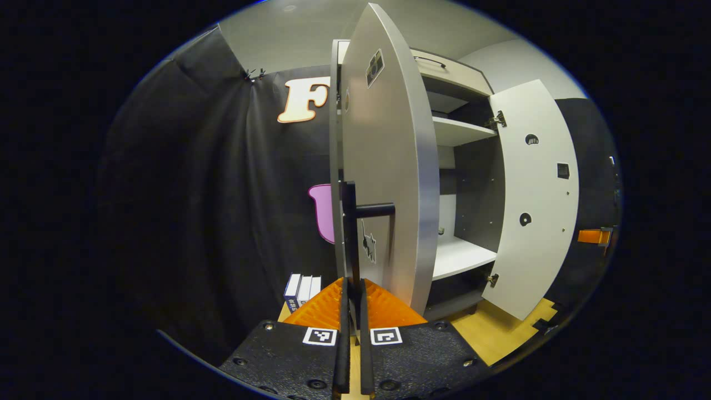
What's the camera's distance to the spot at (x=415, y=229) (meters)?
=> 0.098 meters.
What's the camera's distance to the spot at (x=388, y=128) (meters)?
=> 0.118 meters.
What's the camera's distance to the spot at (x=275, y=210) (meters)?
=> 0.641 meters.
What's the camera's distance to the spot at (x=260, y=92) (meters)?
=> 0.582 meters.
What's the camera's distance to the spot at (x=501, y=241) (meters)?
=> 0.350 meters.
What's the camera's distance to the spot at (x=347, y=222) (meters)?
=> 0.106 meters.
